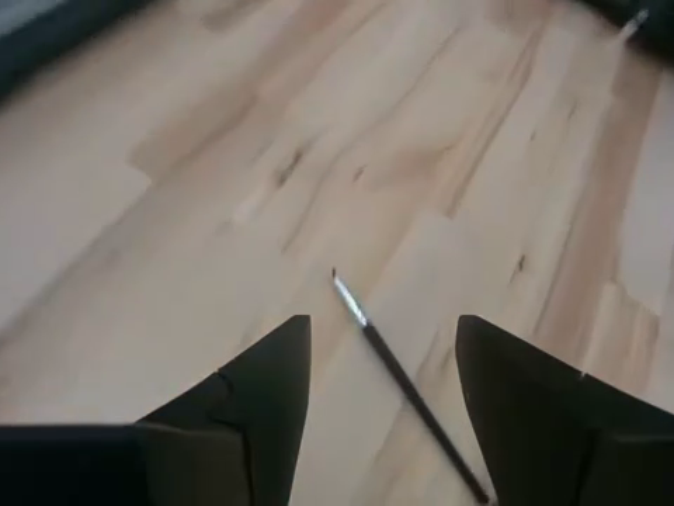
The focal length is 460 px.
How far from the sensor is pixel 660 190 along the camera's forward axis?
35.1cm

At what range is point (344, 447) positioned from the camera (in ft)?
0.71

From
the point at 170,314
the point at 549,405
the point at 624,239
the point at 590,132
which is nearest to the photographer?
the point at 549,405

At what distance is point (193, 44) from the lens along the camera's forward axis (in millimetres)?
302

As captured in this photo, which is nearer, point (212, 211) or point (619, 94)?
point (212, 211)

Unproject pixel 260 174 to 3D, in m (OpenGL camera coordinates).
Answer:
(-0.045, 0.046, -0.270)

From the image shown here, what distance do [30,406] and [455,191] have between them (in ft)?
0.84

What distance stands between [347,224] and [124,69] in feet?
0.54

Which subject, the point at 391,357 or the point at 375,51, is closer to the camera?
the point at 391,357

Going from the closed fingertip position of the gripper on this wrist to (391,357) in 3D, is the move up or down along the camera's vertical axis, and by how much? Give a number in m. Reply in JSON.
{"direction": "down", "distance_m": 0.035}

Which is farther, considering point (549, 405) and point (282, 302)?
point (282, 302)

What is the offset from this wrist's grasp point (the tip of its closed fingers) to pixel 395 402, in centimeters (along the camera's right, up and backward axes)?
(1.6, -5.6, -12.1)

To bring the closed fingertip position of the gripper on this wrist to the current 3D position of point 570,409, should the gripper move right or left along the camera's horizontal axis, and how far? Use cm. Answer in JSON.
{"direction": "right", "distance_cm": 1.9}

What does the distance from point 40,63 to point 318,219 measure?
0.600 ft

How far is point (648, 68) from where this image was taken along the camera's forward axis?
0.42m

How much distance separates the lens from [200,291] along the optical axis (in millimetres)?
232

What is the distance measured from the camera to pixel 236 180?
265 millimetres

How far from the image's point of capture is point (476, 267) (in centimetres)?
27.8

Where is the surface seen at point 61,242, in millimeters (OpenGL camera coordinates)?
(-135, 5, -226)

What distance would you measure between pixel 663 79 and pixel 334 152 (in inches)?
13.95

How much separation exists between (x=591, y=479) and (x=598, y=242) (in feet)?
0.97

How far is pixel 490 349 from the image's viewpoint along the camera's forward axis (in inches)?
3.39

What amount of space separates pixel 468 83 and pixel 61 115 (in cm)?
27.8

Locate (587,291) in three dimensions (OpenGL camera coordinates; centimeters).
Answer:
(16.4, -2.5, -29.0)

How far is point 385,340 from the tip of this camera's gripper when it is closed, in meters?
0.14

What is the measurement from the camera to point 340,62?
32.7cm

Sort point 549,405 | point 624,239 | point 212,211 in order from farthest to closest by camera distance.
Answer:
point 624,239
point 212,211
point 549,405
